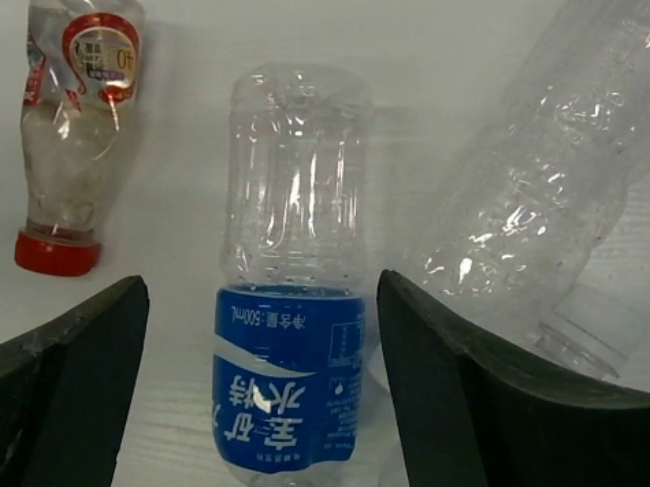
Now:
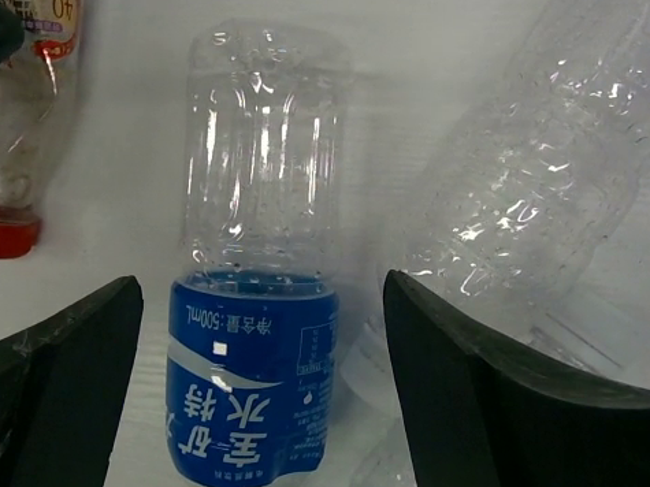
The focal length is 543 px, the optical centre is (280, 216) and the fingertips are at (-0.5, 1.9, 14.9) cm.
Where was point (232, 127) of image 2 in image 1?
[269, 156]
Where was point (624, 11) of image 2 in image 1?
[600, 44]
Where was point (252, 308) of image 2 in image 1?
[288, 306]
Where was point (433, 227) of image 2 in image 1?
[445, 236]
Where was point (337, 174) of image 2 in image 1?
[361, 194]
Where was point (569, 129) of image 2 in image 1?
[559, 144]
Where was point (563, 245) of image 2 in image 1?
[559, 244]
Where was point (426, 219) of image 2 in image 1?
[440, 230]
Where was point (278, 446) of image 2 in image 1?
[313, 432]
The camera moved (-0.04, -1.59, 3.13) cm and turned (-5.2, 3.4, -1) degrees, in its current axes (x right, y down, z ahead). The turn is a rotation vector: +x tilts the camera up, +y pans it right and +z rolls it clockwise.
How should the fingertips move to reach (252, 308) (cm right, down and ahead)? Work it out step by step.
Same point in image 1: (288, 306)
Lens distortion: small
Corrected for the turn = (288, 306) rotated by (5.2, -3.4, 1) degrees = (255, 256)
Disparity in y = 256 − 308 = -52 px
Pixels from centre = 256 − 216 = 40 px
Depth = (focal length × move down − pixels from centre × move ahead) / disparity = (543 × (-1.59) − 40 × 3.13) / (-52) = (-863.37 − 125.2) / (-52) = -988.57 / (-52) = 19.0 cm
Right of the camera = (x − centre x) × depth / focal length = (252 − 280) × 19.0 / 543 = -1.0 cm
Down from the camera = (y − centre y) × depth / focal length = (308 − 216) × 19.0 / 543 = 3.2 cm
Offset = (right, down, depth) − fingertips = (-1.0, 3.2, 19.0) − (-0.5, 1.9, 14.9) = (-0.5, 1.3, 4.1) cm
Between the fingers? no
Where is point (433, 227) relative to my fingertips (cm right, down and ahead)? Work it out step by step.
Same point in image 1: (445, 236)
Lens distortion: small
Corrected for the turn = (445, 236) rotated by (5.2, -3.4, 1) degrees = (411, 189)
Disparity in y = 189 − 227 = -38 px
Pixels from centre = 189 − 216 = -27 px
Depth = (focal length × move down − pixels from centre × move ahead) / disparity = (543 × (-1.59) − (-27) × 3.13) / (-38) = (-863.37 − (-84.51)) / (-38) = -778.86 / (-38) = 20.5 cm
Right of the camera = (x − centre x) × depth / focal length = (433 − 280) × 20.5 / 543 = 5.8 cm
Down from the camera = (y − centre y) × depth / focal length = (227 − 216) × 20.5 / 543 = 0.4 cm
Offset = (right, down, depth) − fingertips = (5.8, 0.4, 20.5) − (-0.5, 1.9, 14.9) = (6.3, -1.5, 5.6) cm
Between the fingers? no
